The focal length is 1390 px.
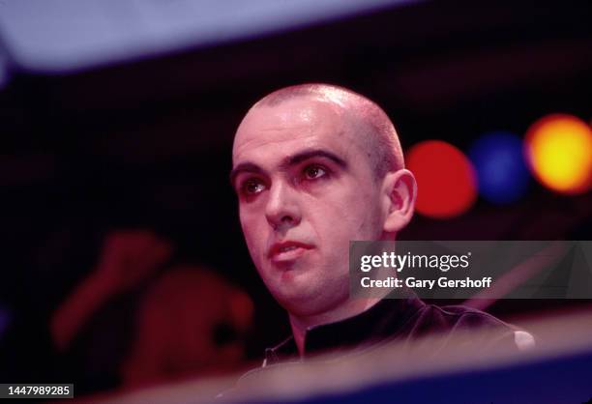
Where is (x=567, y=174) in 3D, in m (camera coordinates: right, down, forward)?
(1.04, -0.11, 5.33)

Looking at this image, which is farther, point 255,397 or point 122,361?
point 122,361

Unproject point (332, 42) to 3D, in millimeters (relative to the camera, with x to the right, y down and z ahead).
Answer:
(151, -665, 5773)

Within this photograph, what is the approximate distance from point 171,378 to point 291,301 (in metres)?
2.82

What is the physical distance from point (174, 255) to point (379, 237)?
3396 mm

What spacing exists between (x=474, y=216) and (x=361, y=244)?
233 centimetres

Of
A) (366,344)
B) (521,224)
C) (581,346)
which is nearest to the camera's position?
(581,346)

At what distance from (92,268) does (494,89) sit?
203cm

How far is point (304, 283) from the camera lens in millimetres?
3160

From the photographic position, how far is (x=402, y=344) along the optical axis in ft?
10.0

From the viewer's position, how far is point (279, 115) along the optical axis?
130 inches

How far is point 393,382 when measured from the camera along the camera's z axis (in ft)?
4.55

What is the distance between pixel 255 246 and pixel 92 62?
2.93m

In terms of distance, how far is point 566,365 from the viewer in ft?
4.58

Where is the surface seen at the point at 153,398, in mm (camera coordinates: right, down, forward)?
(-370, 511, 3605)

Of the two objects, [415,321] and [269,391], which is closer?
[269,391]

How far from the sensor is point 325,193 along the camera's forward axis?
322 cm

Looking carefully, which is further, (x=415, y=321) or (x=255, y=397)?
(x=415, y=321)

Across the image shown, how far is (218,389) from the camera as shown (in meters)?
3.52

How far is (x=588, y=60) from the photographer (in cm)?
564

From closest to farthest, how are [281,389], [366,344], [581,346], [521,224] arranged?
[581,346] → [281,389] → [366,344] → [521,224]

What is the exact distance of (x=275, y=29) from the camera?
579cm

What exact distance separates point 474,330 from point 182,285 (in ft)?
12.5
